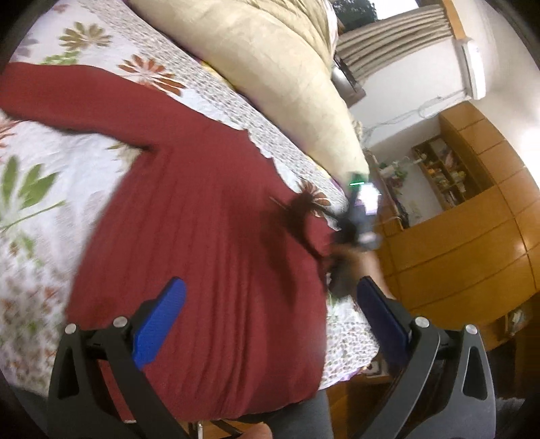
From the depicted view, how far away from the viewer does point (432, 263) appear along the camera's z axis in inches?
54.71

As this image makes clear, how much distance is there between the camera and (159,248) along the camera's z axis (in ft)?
0.68

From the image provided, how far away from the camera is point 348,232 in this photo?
0.978 ft

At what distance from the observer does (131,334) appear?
0.06 metres

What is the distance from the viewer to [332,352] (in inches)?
15.76

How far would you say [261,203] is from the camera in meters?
0.42

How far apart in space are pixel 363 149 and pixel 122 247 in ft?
8.99

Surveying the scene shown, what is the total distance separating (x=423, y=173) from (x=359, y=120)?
1.18 m

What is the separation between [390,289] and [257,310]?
1.78 m

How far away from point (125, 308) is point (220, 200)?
219mm

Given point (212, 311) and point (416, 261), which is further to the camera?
point (416, 261)

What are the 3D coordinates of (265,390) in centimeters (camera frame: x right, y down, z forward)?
(-0.8, 25.9, 24.0)

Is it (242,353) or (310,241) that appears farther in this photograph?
(310,241)

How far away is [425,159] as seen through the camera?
6.994 feet

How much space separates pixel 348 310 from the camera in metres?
0.54

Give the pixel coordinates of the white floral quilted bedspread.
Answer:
(41,189)

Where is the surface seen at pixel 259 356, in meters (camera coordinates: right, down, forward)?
(-0.016, 0.195, 0.256)

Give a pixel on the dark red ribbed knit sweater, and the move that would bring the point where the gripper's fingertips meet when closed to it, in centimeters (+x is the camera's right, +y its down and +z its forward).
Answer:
(203, 243), offset (-8.9, -0.6, 13.1)

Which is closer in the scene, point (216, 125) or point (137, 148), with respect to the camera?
point (137, 148)
